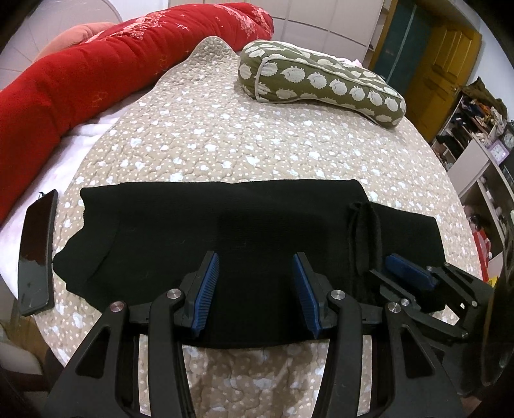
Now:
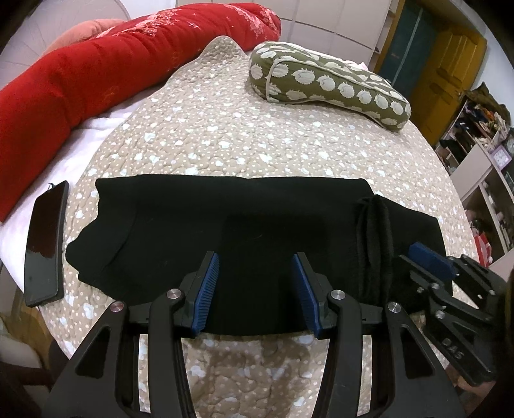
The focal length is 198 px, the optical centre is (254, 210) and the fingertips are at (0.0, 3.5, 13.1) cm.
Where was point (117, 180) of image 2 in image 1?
[101, 189]
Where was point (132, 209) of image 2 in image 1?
[115, 219]
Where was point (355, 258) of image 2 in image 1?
[348, 263]
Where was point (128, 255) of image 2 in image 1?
[111, 266]
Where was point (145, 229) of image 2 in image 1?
[127, 239]
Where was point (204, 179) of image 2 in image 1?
[188, 185]
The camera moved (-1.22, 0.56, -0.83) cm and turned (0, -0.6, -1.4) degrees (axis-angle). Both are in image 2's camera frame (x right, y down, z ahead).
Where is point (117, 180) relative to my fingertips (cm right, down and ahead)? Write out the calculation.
Match in image 1: (101, 189)
Lens distortion: too large to triangulate
Depth by eye ≈ 16.3 cm
Right of the camera ≈ -13.8 cm
Down from the camera ≈ -3.0 cm
From the fingertips = (right, down, depth) - fingertips = (-13.8, -3.0, 16.3) - (0.0, 3.5, 13.1) = (-13.8, -6.5, 3.2) cm
Between the fingers? no
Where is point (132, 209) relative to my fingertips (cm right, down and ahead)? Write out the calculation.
Match in image 1: (115, 219)
Lens distortion: too large to triangulate
Depth by eye ≈ 15.8 cm
Right of the camera ≈ -11.2 cm
Down from the camera ≈ -0.1 cm
From the fingertips = (right, down, depth) - fingertips = (-11.2, -0.1, 15.8) - (0.0, 3.5, 13.1) = (-11.2, -3.6, 2.7) cm
Between the fingers? no
